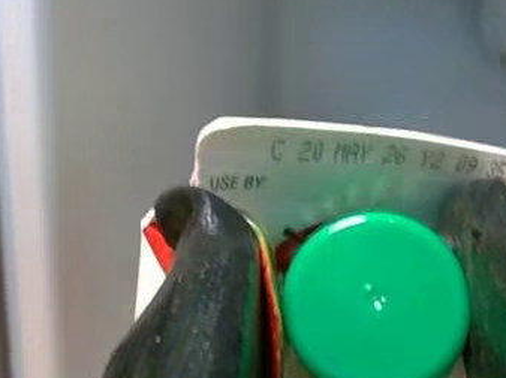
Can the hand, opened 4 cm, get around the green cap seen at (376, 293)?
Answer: Yes
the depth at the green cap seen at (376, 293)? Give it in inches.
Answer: 3.3
